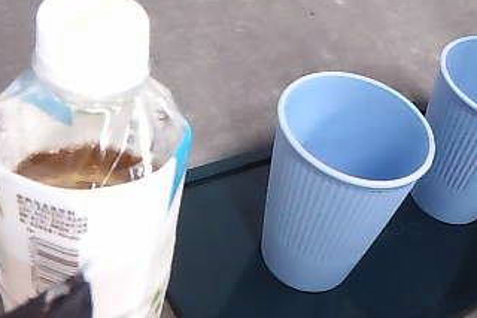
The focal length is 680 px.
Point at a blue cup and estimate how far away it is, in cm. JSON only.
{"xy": [354, 148], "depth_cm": 39.4}
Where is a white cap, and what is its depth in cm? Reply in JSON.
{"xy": [93, 30], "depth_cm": 18.6}
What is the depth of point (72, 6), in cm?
18.9
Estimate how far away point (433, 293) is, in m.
0.415
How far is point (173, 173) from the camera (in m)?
0.220
